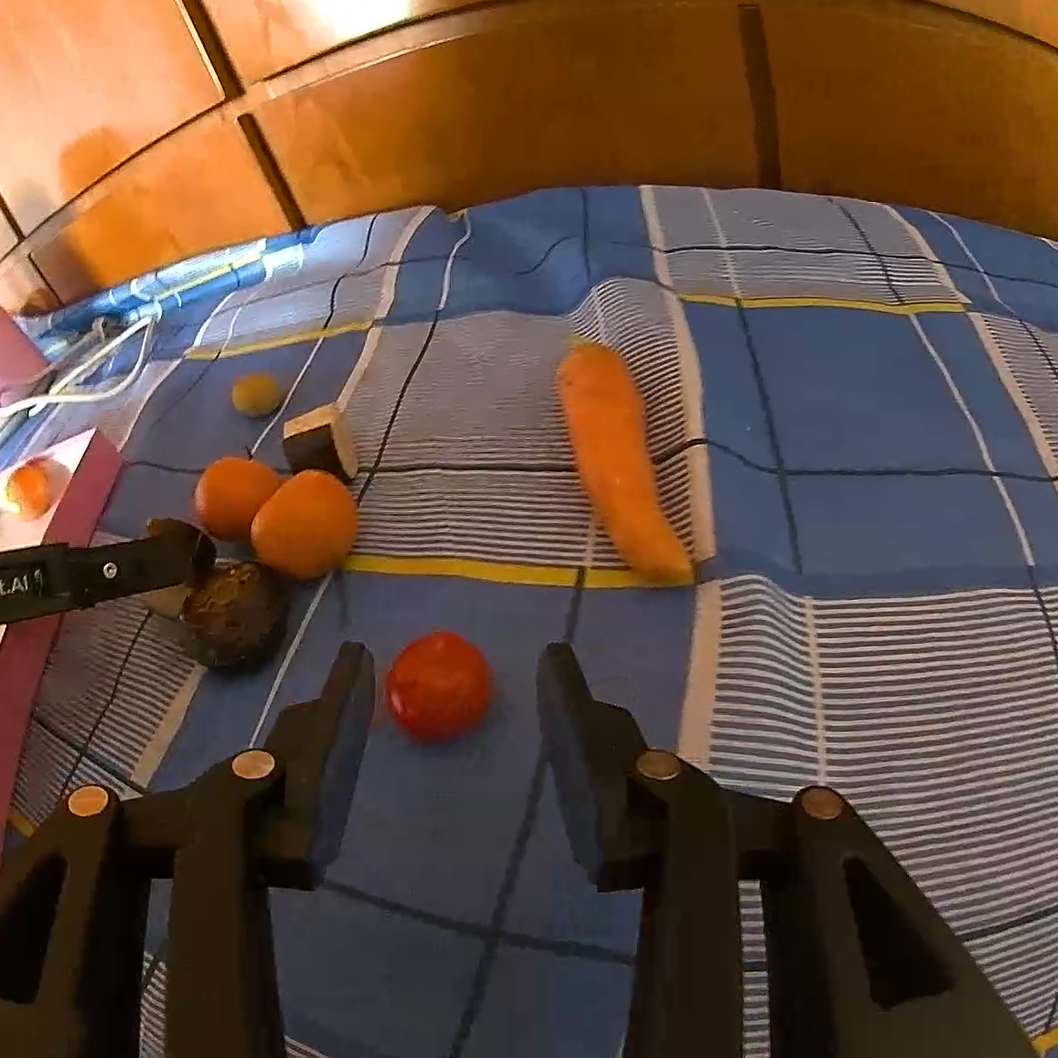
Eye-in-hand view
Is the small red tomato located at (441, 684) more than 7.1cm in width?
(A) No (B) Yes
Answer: (A)
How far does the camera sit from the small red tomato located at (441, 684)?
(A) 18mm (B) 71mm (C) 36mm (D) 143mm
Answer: (D)
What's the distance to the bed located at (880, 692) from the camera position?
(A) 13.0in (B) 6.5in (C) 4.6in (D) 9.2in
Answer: (C)
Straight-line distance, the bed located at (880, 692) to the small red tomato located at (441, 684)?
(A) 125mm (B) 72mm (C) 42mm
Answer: (A)
